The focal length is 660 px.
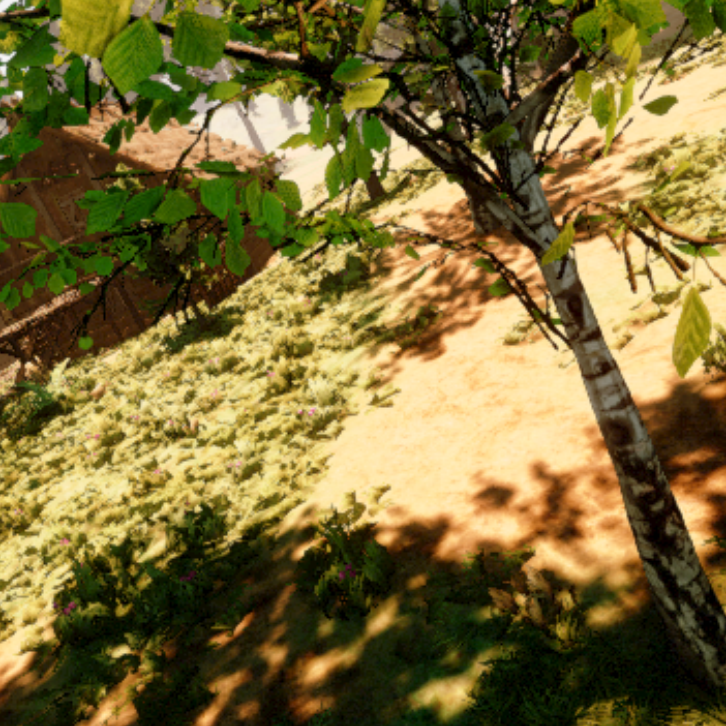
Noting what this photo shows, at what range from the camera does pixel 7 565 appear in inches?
309

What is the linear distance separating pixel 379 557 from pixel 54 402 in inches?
405

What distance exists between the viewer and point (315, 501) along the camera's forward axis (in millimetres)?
6422

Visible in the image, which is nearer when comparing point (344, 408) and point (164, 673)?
point (164, 673)

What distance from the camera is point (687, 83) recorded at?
1297 centimetres

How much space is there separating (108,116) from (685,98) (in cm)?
2059

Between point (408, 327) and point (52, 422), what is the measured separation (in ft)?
23.1

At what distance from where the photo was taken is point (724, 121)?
10284 mm

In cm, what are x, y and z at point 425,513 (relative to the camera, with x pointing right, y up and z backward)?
(51, -126, -558)

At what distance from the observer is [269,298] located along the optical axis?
44.7 feet

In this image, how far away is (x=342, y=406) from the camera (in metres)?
8.08

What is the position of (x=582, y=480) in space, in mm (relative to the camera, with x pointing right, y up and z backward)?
(1634, -884, -5027)

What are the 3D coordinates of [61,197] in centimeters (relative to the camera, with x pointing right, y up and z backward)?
(-988, 539, -2122)

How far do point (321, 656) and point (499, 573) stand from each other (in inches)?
51.8

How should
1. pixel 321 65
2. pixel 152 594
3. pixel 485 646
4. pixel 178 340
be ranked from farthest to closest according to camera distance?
pixel 178 340, pixel 152 594, pixel 485 646, pixel 321 65

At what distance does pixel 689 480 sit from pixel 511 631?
157 centimetres

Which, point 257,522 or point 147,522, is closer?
point 257,522

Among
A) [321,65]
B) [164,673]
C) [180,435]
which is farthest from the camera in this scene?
[180,435]

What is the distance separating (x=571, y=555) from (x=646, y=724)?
1.42 meters

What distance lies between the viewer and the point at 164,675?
4938 millimetres

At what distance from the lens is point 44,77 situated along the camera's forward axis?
1.69m

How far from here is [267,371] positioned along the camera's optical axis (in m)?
9.70
